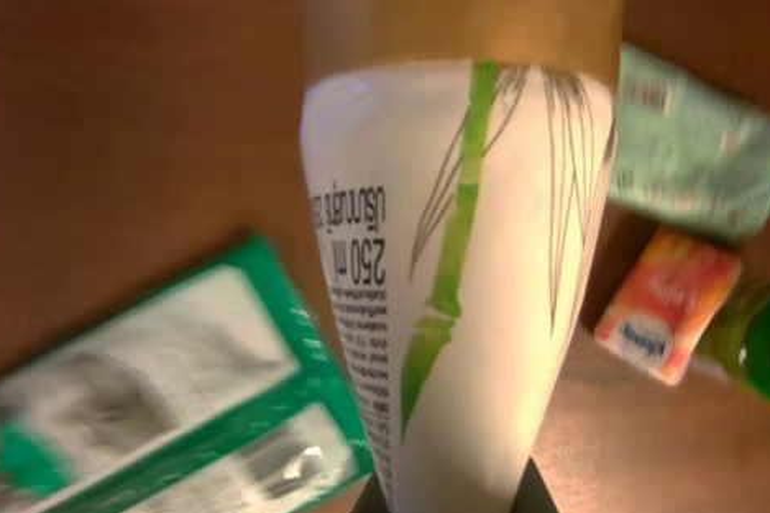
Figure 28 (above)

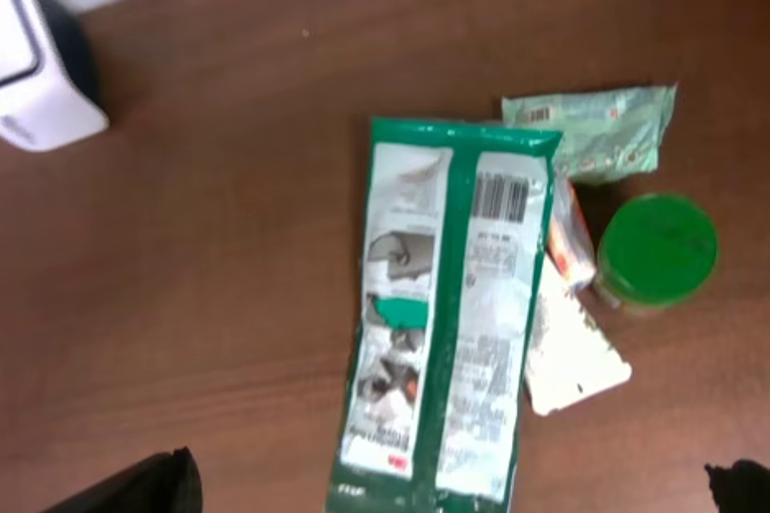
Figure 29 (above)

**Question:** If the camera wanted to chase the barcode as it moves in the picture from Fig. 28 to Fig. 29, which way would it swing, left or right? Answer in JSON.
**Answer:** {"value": "right"}

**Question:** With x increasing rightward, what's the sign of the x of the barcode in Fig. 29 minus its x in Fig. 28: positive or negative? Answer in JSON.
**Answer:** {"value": "positive"}

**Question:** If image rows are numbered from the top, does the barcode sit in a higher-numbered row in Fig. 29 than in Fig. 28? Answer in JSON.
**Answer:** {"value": "no"}

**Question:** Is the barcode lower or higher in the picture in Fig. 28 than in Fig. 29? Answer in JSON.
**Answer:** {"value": "lower"}

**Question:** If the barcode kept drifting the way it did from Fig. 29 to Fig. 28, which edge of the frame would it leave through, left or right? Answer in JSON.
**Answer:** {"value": "left"}

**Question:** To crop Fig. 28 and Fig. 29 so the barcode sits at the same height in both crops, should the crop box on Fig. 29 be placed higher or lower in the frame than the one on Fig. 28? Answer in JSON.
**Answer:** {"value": "higher"}

